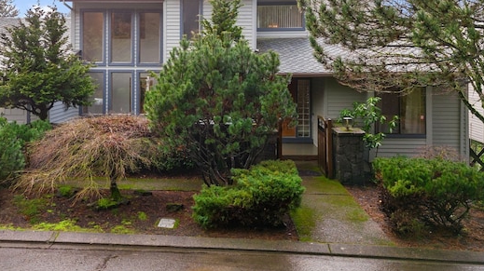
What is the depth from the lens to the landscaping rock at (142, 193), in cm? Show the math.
Edges: (134, 192), (152, 193)
True size across the view ≈ 34.6 cm
Size in the image = sqrt((152 - 134)^2 + (193 - 192)^2) = 18 px
Focal length ≈ 350 px
Distance = focal length * true size / size in the image = 350 * 34.6 / 18 = 672.8 cm
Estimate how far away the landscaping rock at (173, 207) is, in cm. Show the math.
Edges: (165, 207), (184, 207)
True size across the view ≈ 30.7 cm
Size in the image = 184 - 165 = 19 px
Distance = focal length * true size / size in the image = 350 * 30.7 / 19 = 565.5 cm
